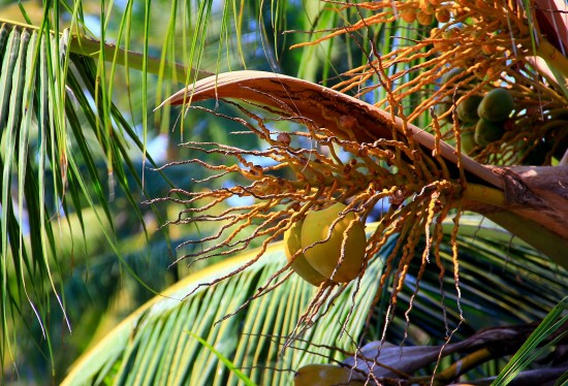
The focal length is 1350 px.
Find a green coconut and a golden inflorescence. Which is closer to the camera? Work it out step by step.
Green coconut: at (496, 105), depth: about 336.9 cm
Golden inflorescence: at (317, 203), depth: about 275.1 cm
Compare the depths: 275.1 < 336.9
Closer to the camera: golden inflorescence
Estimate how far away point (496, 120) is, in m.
3.403
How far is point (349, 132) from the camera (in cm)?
280.4
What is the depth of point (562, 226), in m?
3.047
